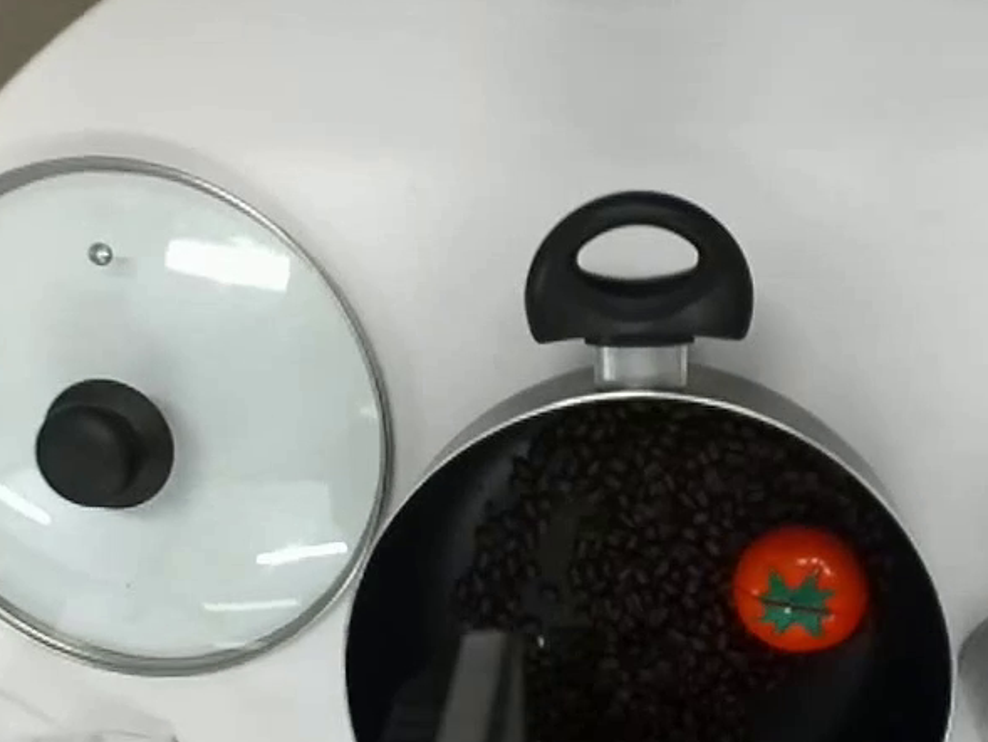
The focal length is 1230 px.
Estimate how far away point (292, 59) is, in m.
0.535
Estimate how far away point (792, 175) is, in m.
0.531
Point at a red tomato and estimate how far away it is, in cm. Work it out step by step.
Location: (800, 590)
Edges: (732, 590), (868, 590)
Apparent span = 868 - 732 = 136 px
Physical span ≈ 6.1 cm
Distance from the camera = focal length · physical span / apparent span = 1230 · 6.1 / 136 = 55.2 cm
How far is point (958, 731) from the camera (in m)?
0.608
